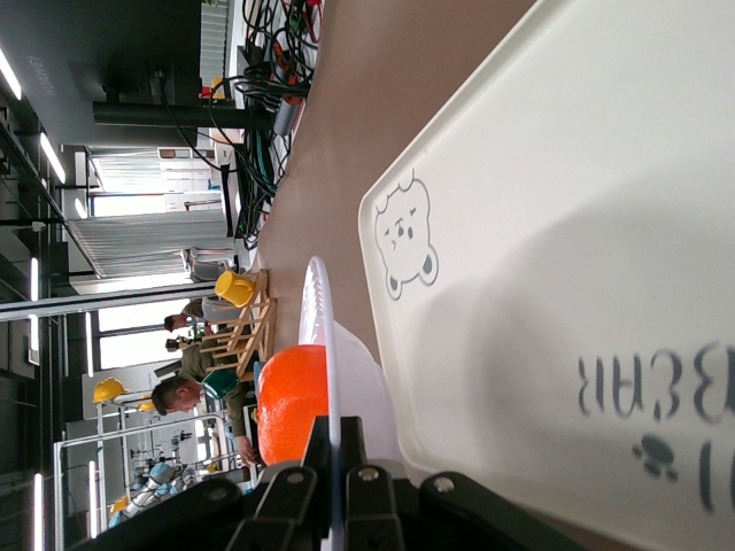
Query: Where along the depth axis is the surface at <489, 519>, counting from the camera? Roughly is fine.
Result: Approx. 10cm
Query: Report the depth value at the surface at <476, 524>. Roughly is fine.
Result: Approx. 10cm
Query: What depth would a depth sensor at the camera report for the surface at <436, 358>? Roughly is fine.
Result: Approx. 37cm
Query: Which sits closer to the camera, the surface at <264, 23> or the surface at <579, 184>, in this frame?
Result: The surface at <579, 184>
